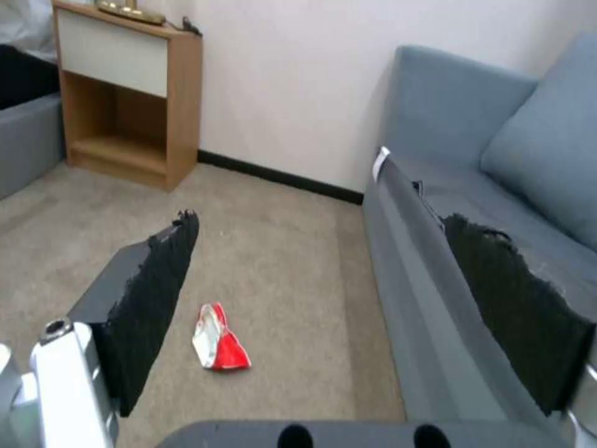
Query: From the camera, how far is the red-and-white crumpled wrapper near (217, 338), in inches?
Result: 25.6
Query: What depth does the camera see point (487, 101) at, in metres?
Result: 1.161
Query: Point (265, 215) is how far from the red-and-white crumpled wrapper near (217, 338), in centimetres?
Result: 60.5
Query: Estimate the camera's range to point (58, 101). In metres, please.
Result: 1.113
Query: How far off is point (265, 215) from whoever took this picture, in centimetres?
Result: 121.6
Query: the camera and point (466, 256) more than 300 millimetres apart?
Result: no
